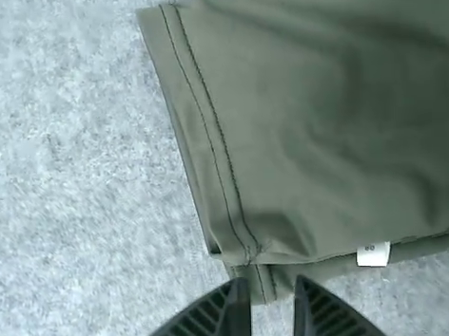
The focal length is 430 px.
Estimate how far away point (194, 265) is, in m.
0.24
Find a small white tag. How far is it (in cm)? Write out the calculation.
Pixel: (374, 255)
Opposite edges: (356, 254), (389, 254)
Span in the image = 389 - 356 = 33 px
Actual span ≈ 1.7 cm
Distance from the camera = focal length × actual span / span in the image = 430 × 1.7 / 33 = 22.2 cm
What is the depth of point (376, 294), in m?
0.23
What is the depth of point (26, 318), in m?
0.25
